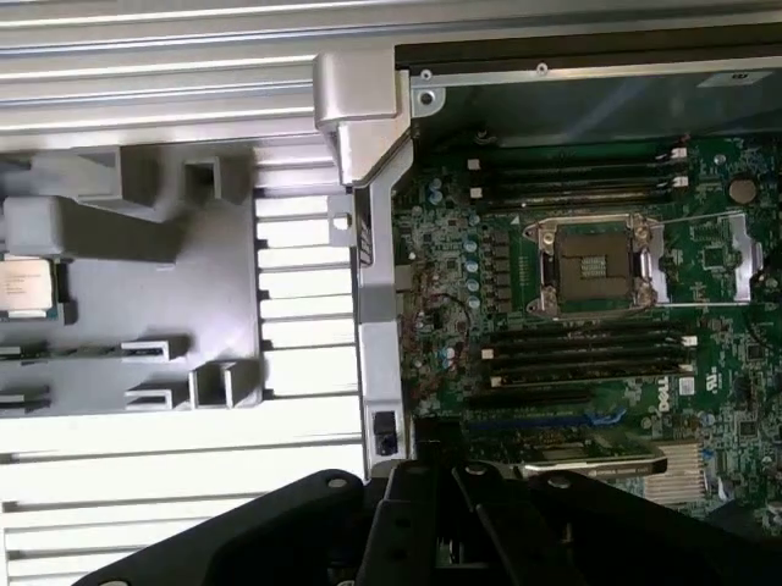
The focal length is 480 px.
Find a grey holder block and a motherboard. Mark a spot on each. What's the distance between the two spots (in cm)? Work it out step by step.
Grey holder block: at (44, 226), depth ≈ 22.9 cm
Motherboard: at (590, 287), depth ≈ 35.6 cm
Difference across the image ≈ 31.6 cm
Depth difference = 35.6 - 22.9 = 12.7 cm
Distance = √(difference across the image² + depth difference²) = √(31.6² + 12.7²) = 34.1 cm
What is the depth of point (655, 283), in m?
0.351
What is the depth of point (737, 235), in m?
0.306
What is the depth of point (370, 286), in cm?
22.2
